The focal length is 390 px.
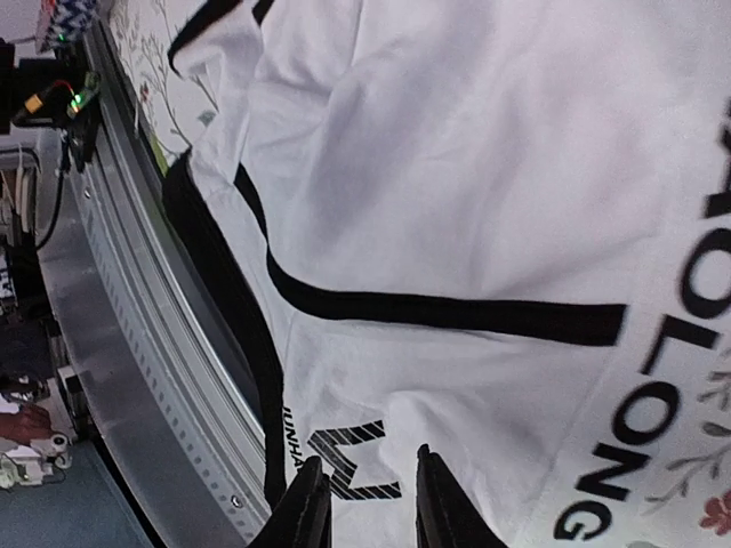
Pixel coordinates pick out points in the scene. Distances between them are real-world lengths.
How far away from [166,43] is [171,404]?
0.776ft

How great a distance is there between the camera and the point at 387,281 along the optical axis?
4.52 inches

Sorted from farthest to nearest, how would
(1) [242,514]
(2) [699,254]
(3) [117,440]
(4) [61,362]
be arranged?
(4) [61,362] > (3) [117,440] > (1) [242,514] > (2) [699,254]

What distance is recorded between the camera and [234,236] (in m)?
0.160

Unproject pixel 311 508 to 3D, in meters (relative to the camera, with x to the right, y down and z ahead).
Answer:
(-0.011, 0.047, 0.068)

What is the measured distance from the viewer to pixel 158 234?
21.2 cm

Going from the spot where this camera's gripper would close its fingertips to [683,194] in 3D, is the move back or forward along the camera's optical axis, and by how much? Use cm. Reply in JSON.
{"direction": "back", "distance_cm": 2.6}

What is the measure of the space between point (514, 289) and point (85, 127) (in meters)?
0.343

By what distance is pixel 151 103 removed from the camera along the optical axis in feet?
0.629

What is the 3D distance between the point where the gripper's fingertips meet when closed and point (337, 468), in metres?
0.059

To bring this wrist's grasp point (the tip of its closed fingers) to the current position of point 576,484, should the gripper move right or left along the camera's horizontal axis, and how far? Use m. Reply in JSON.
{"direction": "right", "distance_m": 0.062}

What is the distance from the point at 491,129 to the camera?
0.090 meters

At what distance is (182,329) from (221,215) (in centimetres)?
8.9

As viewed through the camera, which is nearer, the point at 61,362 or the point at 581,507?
the point at 581,507

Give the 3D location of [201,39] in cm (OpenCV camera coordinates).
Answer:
(-8.0, -11.2, 15.3)

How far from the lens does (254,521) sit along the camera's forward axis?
21.5 centimetres

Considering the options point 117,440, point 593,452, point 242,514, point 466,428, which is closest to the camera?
point 593,452

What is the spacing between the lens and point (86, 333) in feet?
1.277

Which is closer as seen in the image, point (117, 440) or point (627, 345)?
point (627, 345)

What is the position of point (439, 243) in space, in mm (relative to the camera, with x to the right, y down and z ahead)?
(19, -8, 104)

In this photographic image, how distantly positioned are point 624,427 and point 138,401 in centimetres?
36.0

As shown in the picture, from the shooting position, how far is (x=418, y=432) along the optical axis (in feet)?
0.395

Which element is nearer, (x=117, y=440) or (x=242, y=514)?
(x=242, y=514)

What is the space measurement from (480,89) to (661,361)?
0.083 m

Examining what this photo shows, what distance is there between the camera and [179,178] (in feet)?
0.585

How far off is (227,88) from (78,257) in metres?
0.337

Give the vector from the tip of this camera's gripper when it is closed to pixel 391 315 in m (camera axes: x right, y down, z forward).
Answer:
(0.006, -0.039, 0.024)
